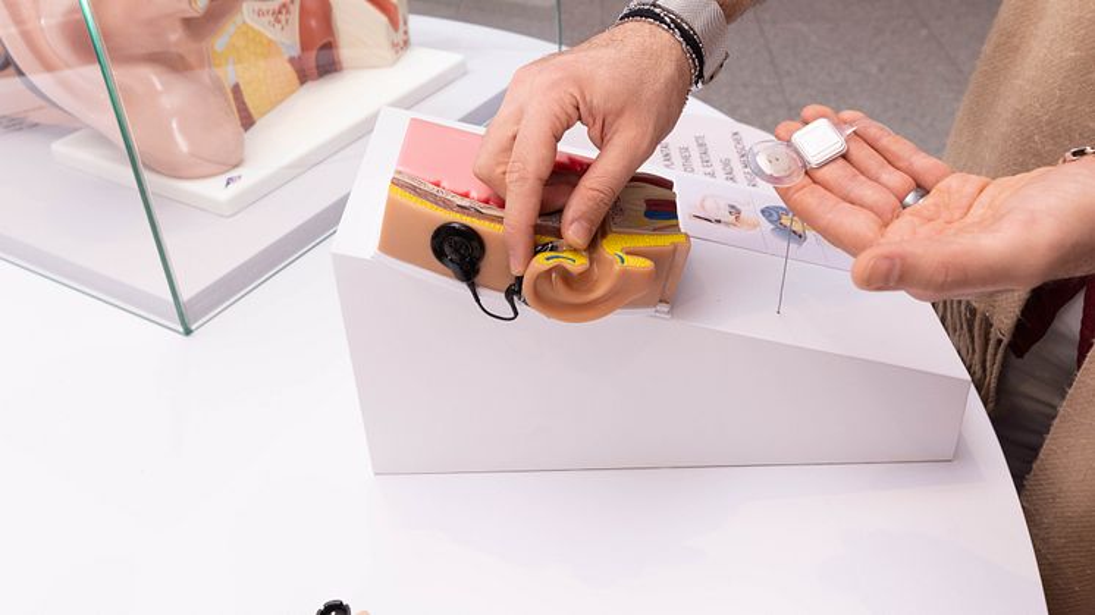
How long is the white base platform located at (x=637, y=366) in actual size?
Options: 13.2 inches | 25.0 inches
13.2 inches

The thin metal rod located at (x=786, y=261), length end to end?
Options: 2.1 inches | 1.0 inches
2.1 inches

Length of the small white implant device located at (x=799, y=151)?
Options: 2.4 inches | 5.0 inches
2.4 inches

